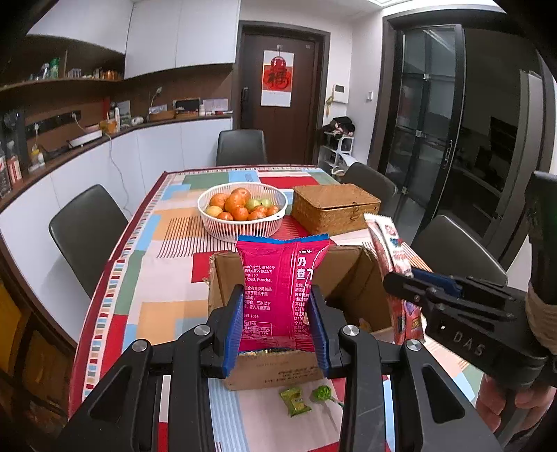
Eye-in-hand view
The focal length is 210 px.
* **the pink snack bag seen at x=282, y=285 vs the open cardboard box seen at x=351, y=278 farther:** the open cardboard box
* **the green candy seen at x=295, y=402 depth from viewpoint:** 23.5 cm
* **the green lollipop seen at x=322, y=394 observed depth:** 23.9 cm
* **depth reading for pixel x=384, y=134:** 162.3 cm
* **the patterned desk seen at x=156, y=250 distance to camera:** 49.8 cm
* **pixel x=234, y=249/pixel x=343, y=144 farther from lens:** pixel x=343, y=144
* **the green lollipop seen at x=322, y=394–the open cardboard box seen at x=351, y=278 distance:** 19.9 cm
